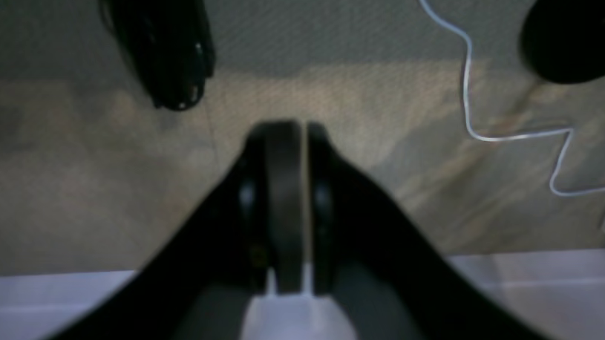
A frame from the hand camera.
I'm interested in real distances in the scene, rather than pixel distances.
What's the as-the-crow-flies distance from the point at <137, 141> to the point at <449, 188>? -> 659 millimeters
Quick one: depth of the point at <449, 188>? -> 912 millimeters
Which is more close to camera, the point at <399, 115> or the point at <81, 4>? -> The point at <81, 4>
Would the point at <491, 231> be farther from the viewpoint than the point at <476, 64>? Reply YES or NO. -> YES
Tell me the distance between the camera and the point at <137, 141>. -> 744 millimeters
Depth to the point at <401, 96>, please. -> 721 millimeters
